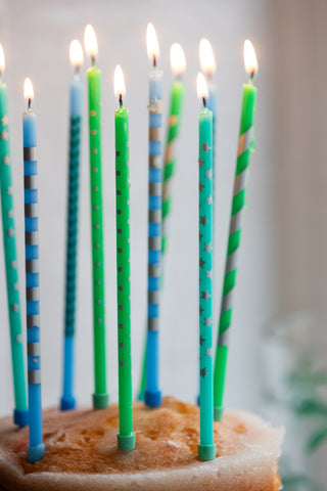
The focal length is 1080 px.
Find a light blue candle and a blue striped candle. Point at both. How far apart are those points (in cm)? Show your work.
Light blue candle: at (32, 278), depth ~ 42.8 cm
Blue striped candle: at (153, 226), depth ~ 46.6 cm
Gap across the image ~ 5.3 cm
Depth gap = 46.6 - 42.8 = 3.8 cm
Distance = sqrt(gap across the image**2 + depth gap**2) = sqrt(5.3**2 + 3.8**2) = 6.5 cm
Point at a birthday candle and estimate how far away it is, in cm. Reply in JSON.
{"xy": [206, 279], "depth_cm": 42.9}
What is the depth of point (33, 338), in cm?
43.0
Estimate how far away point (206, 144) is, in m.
0.427
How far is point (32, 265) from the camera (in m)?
0.428
